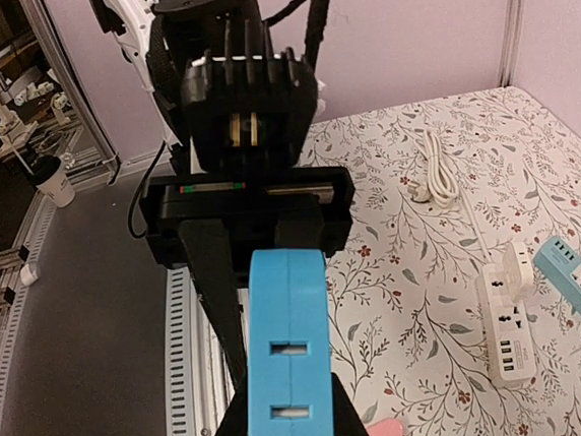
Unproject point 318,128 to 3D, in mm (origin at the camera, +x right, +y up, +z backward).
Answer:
(59, 188, -713)

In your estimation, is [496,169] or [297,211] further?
[496,169]

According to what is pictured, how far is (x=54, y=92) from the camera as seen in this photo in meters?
0.93

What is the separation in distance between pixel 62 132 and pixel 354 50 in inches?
37.99

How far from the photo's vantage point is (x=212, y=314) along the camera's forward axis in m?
0.13

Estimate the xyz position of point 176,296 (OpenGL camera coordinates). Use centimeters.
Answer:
(-17.1, -11.8, -49.3)

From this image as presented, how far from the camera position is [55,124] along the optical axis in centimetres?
102.4

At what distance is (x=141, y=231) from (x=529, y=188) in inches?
27.68

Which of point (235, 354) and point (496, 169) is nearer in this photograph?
point (235, 354)

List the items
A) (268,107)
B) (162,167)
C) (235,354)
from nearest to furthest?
1. (268,107)
2. (235,354)
3. (162,167)

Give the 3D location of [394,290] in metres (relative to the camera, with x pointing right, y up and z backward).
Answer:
(0.139, -0.096, -0.443)

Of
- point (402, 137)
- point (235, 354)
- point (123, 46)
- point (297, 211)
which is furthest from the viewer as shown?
point (402, 137)

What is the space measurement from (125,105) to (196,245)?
67.1 cm

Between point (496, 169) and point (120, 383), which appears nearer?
point (120, 383)

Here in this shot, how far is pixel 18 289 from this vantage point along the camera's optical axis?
0.55m

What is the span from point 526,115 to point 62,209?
109.9cm

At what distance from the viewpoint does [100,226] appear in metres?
0.63

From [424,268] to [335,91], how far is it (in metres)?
0.47

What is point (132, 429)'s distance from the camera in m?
0.36

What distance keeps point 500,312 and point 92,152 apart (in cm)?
97.9

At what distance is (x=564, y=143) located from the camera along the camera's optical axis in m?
0.56

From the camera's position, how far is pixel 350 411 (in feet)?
0.23

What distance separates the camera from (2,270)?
596mm
